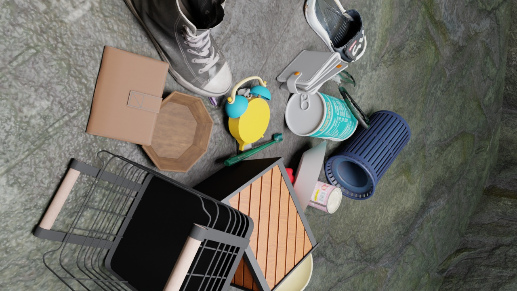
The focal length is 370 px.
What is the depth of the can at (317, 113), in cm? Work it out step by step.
Endpoints: (285, 111), (358, 121)
Physical size ≈ 16.3 cm
Apparent size = √((358 − 285)² + (121 − 111)²) = 74 px
Distance from the camera = focal length × physical size / apparent size = 370 × 16.3 / 74 = 81.5 cm
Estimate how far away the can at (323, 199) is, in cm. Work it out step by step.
Endpoints: (312, 192), (340, 203)
Physical size ≈ 7.3 cm
Apparent size = √((340 − 312)² + (203 − 192)²) = 30 px
Distance from the camera = focal length × physical size / apparent size = 370 × 7.3 / 30 = 90.0 cm
